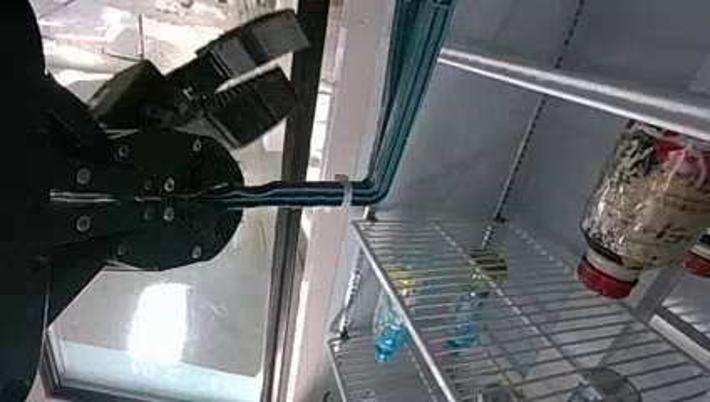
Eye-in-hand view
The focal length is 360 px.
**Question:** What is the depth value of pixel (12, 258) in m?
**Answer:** 0.094 meters

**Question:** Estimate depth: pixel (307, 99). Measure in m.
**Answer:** 0.711 meters

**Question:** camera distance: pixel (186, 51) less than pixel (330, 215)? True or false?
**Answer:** false

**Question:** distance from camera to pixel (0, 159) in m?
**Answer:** 0.088 meters

